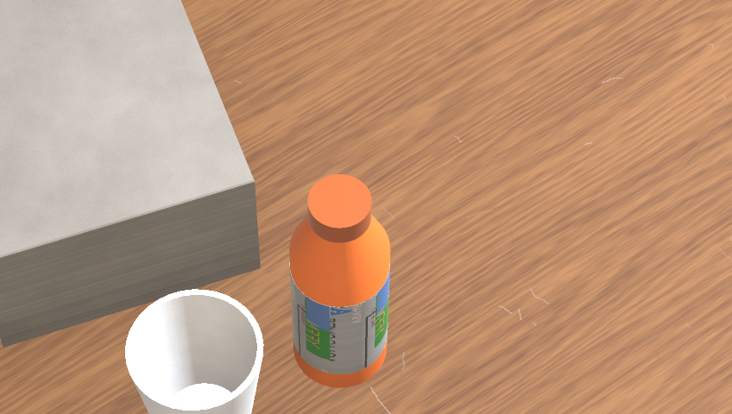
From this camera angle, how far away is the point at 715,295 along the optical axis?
109.4 centimetres

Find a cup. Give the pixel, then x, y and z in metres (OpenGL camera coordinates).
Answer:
(195, 354), at (-0.086, -0.075, -1.039)

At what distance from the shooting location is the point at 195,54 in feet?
3.514

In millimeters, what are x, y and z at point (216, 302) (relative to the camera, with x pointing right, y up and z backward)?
(-73, -47, -1004)

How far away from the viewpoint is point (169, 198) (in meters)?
1.022

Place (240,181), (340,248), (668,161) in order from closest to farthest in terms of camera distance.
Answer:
(340,248) → (240,181) → (668,161)

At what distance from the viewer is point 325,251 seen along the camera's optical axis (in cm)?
96.8

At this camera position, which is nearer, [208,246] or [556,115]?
[208,246]

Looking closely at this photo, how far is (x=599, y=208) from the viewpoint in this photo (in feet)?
3.686

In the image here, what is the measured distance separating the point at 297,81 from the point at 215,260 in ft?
0.462

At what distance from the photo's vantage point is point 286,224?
1.116 meters

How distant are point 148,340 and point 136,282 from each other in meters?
0.067

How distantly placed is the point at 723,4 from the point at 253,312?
0.341 meters

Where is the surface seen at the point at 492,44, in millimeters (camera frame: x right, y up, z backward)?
(73, 94, -1184)

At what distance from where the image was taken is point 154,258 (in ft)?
3.457

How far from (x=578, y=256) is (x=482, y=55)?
143 millimetres

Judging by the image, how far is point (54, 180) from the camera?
102.7 cm

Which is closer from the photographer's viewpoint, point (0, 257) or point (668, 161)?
point (0, 257)
